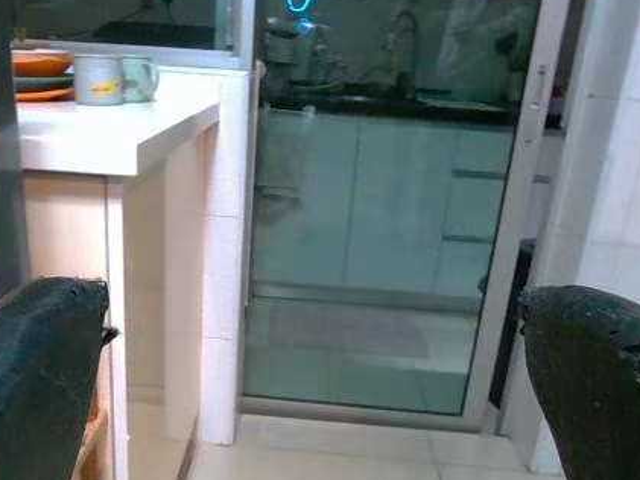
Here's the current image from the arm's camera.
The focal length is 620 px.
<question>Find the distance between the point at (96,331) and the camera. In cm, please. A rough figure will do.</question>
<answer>9 cm</answer>
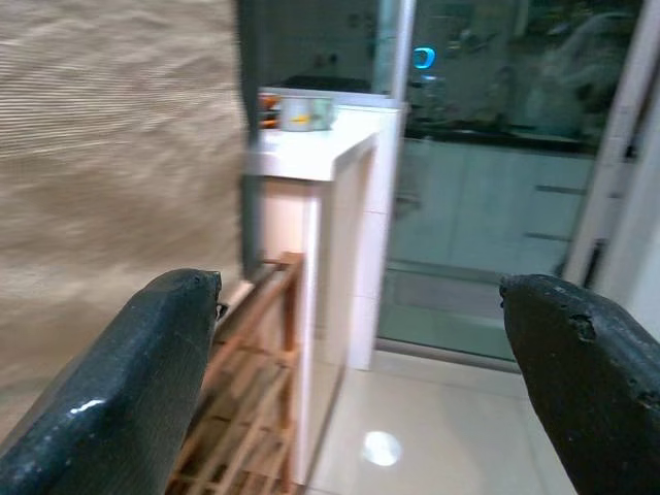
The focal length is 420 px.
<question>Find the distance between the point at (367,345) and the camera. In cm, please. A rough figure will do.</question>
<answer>124 cm</answer>
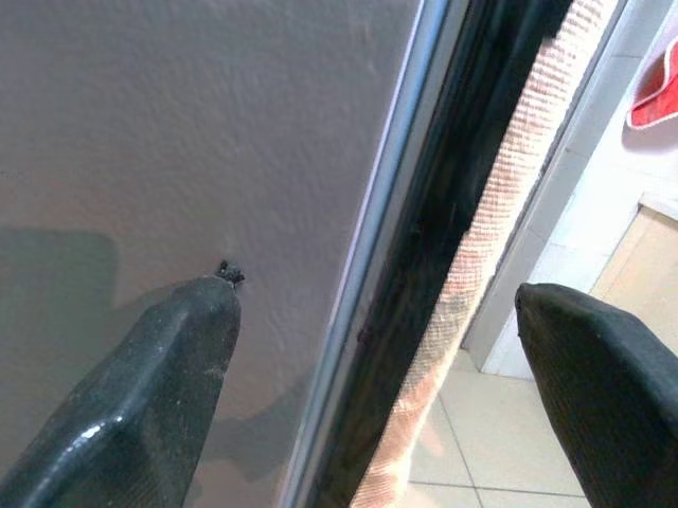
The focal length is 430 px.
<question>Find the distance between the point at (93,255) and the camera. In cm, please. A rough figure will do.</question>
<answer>11 cm</answer>
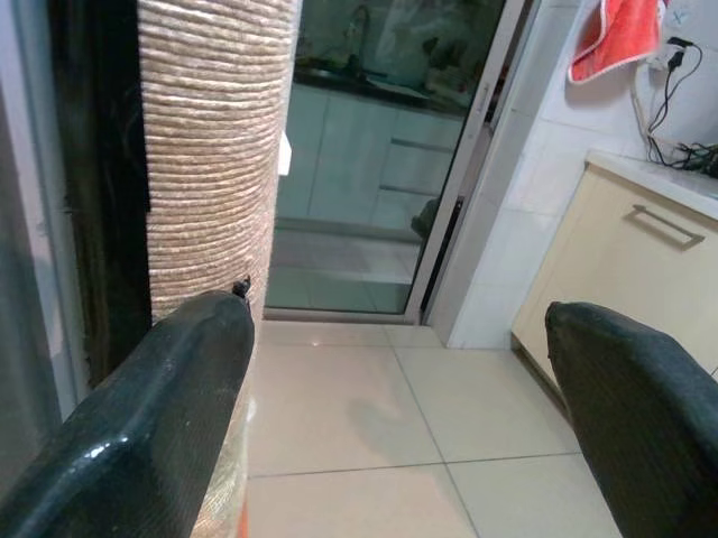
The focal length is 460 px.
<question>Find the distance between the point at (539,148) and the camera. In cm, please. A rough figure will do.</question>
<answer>121 cm</answer>
